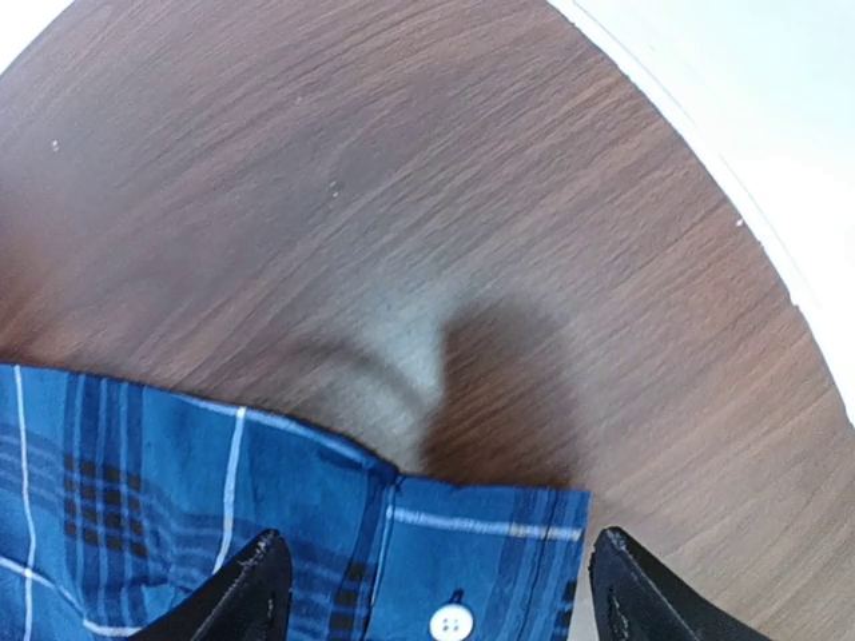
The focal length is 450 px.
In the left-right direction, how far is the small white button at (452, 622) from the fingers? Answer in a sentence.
Measured sideways from the fingers, the position of the small white button at (452, 622) is 0.4 cm right.

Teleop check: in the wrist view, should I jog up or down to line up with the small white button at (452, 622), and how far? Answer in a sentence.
The gripper's vertical error to the small white button at (452, 622), expressed in its own frame, is 3.8 cm down.

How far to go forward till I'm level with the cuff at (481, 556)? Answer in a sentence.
Measured along the approach axis, the fingertips are short of the cuff at (481, 556) by 1.5 cm.

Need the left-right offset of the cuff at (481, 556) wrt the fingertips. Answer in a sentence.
The sideways correction needed to align the end effector with the cuff at (481, 556) is 1.1 cm right.

